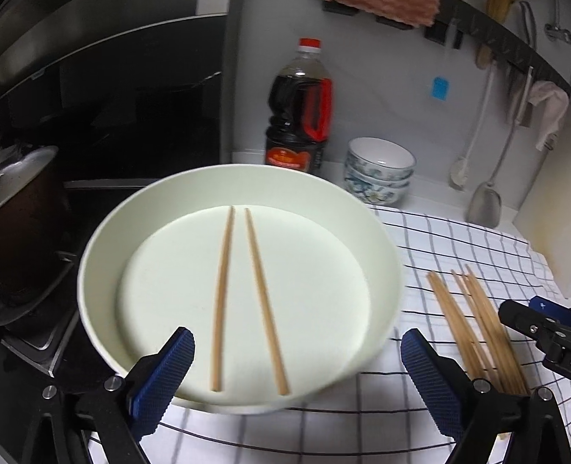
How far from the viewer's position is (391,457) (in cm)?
13.6

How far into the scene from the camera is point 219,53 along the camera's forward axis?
0.305m

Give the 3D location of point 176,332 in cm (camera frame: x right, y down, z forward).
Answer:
(-4.7, 4.1, 9.6)

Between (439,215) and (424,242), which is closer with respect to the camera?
(424,242)

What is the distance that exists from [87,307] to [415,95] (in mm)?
548

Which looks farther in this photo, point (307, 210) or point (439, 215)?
point (439, 215)

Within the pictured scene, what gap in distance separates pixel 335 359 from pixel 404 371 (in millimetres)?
79

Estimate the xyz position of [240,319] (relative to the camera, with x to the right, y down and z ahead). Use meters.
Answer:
(-0.040, 0.076, 0.214)

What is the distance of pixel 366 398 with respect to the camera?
18.1 centimetres

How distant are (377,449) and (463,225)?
397mm

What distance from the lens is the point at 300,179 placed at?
32.2 cm

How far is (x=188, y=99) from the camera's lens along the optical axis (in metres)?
0.349

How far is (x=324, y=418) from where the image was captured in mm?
166

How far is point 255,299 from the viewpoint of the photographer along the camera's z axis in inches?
9.20

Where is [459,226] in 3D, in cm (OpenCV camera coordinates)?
(30.7, -1.7, 38.7)

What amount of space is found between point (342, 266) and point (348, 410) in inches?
6.05

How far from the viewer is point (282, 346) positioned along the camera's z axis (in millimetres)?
198

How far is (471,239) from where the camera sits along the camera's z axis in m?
0.376

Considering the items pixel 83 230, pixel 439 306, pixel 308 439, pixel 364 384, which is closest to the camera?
pixel 308 439

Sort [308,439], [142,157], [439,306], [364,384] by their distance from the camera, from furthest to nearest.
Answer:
[142,157], [439,306], [364,384], [308,439]

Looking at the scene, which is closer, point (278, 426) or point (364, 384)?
point (278, 426)

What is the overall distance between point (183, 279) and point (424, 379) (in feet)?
0.751

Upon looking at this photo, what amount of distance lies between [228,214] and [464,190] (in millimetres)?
499
